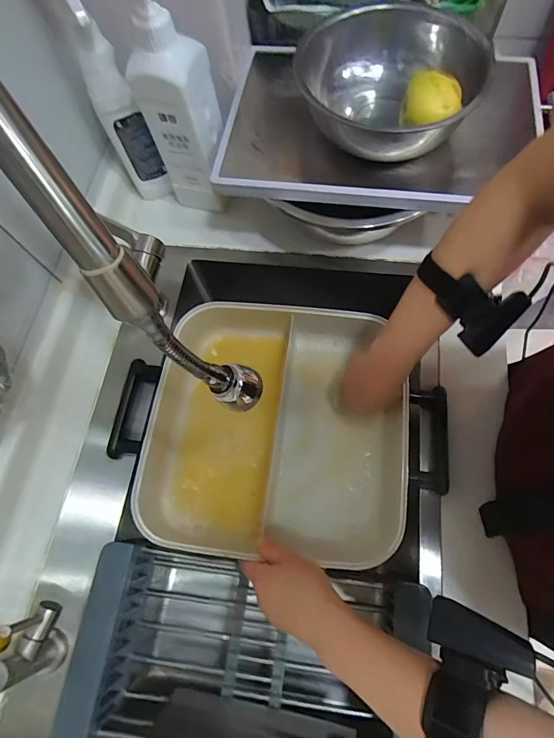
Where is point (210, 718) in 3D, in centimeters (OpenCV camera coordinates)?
(-7.2, 39.1, 43.7)

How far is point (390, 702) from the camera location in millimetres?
268

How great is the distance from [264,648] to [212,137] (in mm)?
663

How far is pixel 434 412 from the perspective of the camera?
1.506ft

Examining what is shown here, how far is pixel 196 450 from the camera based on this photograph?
1.698 feet

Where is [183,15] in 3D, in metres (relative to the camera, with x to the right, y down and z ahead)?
(-0.116, -0.447, 0.499)

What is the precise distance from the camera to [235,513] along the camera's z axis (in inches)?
19.47

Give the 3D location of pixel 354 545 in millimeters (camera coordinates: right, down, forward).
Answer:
(96, 218, 469)

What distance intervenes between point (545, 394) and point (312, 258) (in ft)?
1.174

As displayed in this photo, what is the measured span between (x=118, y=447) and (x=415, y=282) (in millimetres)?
389

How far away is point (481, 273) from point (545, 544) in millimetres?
242

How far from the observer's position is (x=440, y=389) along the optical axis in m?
0.471

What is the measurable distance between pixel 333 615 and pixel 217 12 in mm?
681

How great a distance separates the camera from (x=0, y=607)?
1.466ft

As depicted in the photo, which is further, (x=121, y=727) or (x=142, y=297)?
(x=121, y=727)

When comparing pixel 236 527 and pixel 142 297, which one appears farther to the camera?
pixel 236 527

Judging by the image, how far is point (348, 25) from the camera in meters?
0.476

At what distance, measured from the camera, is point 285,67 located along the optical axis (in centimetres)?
59.0

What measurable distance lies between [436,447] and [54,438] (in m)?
0.467

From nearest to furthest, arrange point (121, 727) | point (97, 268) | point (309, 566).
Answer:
point (97, 268) < point (309, 566) < point (121, 727)

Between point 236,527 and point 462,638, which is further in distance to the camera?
point 236,527

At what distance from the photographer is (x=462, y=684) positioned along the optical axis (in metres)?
0.252

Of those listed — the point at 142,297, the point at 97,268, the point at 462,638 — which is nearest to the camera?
the point at 97,268
